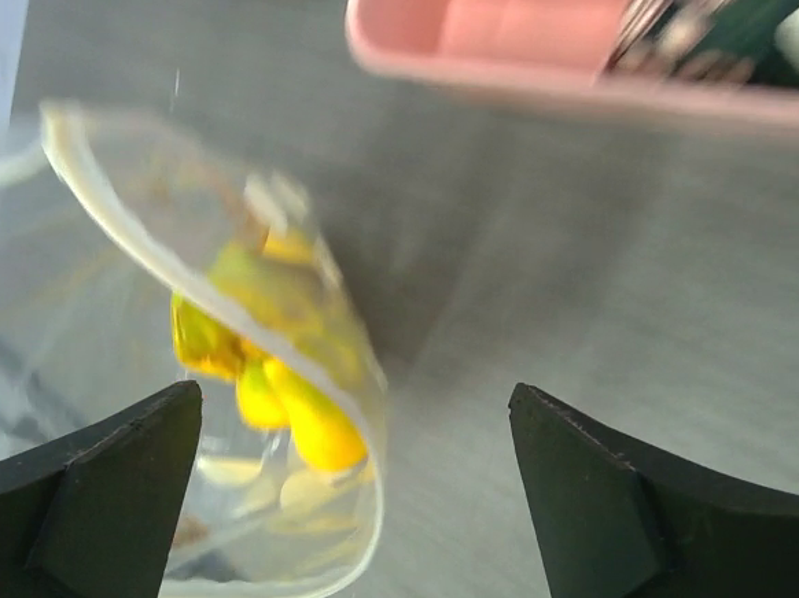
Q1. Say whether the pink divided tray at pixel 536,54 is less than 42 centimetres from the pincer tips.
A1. Yes.

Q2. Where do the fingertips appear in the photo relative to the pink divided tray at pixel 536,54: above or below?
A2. Below.

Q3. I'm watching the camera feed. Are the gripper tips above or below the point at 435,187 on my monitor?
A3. Below.

